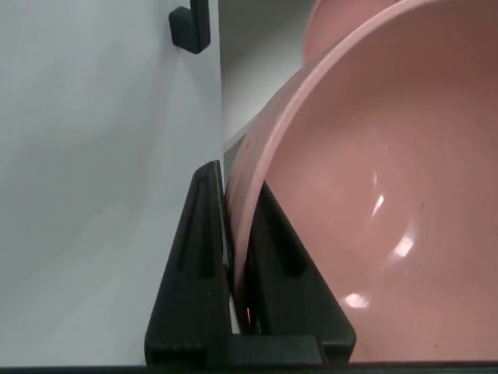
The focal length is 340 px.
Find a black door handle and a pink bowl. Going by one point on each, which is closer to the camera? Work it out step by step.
Black door handle: at (188, 20), depth ≈ 19.2 cm
Pink bowl: at (388, 147), depth ≈ 14.8 cm
Compare the depths: 14.8 < 19.2
Closer: pink bowl
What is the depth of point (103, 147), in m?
0.21
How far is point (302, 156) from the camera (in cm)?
13.8
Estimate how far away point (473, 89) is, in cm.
12.8
